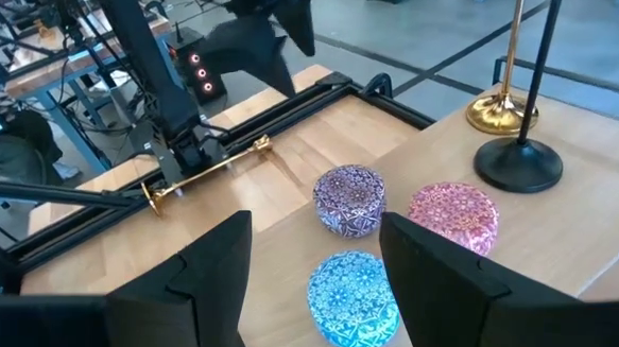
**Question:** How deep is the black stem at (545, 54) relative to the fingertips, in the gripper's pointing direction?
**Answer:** About 15.9 cm.

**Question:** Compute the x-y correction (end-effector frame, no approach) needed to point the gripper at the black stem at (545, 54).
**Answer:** Right 17.2 cm and up 4.6 cm.

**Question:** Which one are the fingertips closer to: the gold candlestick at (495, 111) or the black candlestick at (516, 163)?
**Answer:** The black candlestick.

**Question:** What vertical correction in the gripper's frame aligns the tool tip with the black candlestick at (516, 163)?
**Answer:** Down 4.6 cm.

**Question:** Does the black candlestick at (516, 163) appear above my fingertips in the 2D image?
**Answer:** Yes.

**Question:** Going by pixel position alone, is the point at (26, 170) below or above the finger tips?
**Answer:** Above.

